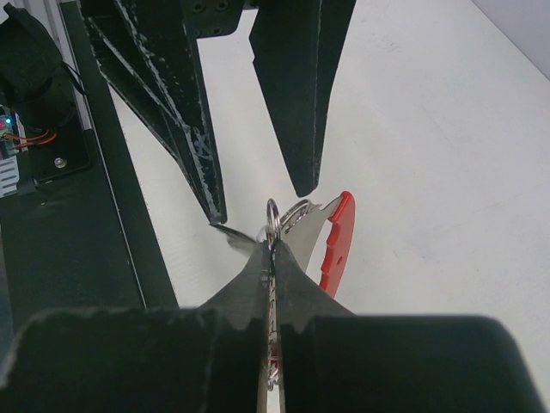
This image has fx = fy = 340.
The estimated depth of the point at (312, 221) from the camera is 16.2 cm.
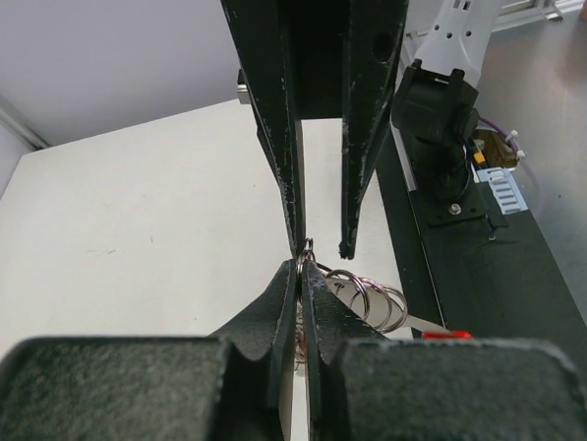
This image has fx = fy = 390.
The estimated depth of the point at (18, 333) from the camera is 55.1 cm.
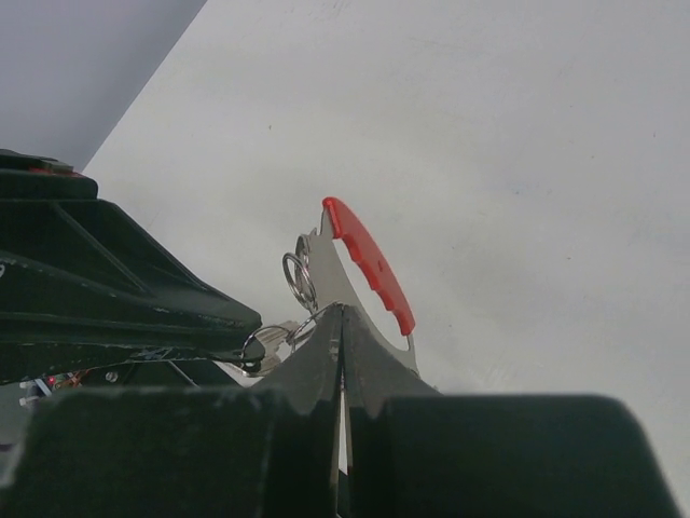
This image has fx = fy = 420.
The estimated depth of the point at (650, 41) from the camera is 39.5 cm.
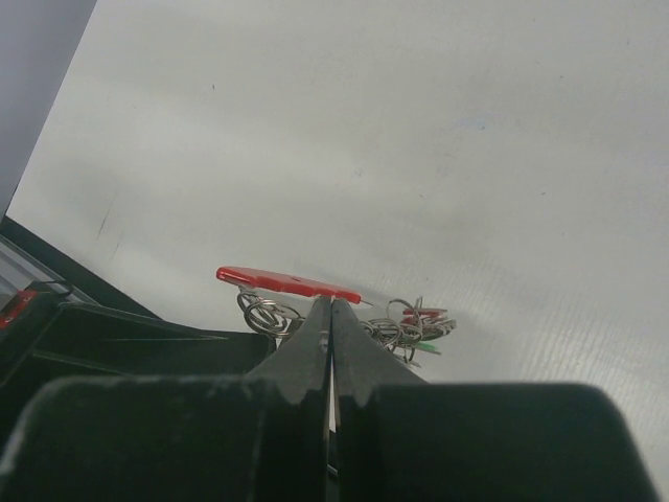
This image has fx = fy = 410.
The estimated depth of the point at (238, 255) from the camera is 43.4 cm.
